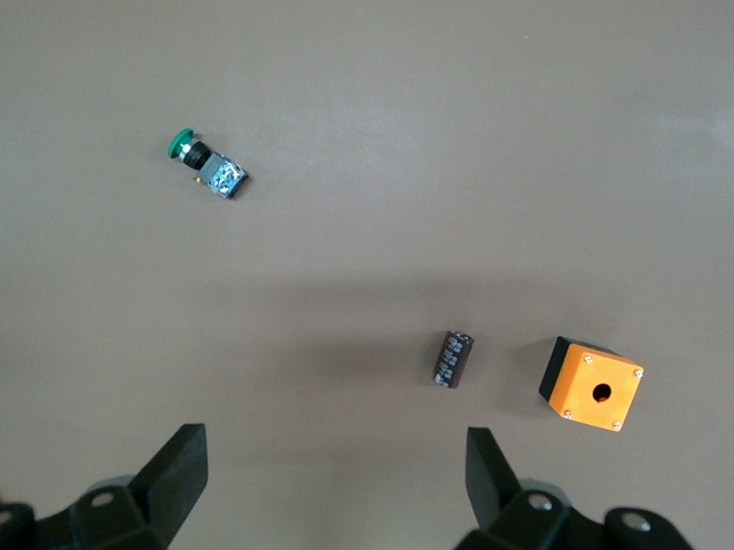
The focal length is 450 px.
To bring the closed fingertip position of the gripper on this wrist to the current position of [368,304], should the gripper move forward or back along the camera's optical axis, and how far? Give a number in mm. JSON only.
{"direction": "forward", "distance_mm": 359}

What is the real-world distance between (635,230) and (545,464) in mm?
311

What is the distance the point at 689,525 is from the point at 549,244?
431mm

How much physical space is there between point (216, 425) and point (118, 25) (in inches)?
18.26

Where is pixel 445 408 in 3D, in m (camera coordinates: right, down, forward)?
(0.093, 0.163, 0.547)

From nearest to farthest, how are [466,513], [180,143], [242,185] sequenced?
[180,143]
[242,185]
[466,513]

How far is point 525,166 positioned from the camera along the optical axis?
502 mm

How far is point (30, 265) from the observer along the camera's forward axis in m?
0.506

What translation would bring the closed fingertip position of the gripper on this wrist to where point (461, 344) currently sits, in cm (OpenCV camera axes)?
(11.6, 1.8, 34.6)

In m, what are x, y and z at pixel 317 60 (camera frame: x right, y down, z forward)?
(-0.057, -0.235, 0.478)

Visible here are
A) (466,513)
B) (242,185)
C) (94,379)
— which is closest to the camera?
(242,185)

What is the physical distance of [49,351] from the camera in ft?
1.715

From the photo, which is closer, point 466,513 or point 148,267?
point 148,267

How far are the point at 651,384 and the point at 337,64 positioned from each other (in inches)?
21.12

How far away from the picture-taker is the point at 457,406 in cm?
54.7

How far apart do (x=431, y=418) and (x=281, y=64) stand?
447mm

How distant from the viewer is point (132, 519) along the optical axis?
0.333 feet

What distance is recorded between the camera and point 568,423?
21.85 inches

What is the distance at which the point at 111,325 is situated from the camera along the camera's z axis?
520 mm

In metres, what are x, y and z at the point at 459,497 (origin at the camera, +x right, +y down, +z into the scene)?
(0.115, 0.286, 0.569)

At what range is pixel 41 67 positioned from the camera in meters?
0.472

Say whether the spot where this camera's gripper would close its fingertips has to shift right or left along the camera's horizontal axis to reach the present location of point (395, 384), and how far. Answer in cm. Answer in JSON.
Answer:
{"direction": "right", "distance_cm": 4.1}

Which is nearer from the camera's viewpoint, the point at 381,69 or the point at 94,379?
the point at 381,69

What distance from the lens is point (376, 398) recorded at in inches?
21.38

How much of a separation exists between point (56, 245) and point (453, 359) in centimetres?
47.4

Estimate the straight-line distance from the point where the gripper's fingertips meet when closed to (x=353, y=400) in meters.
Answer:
0.390
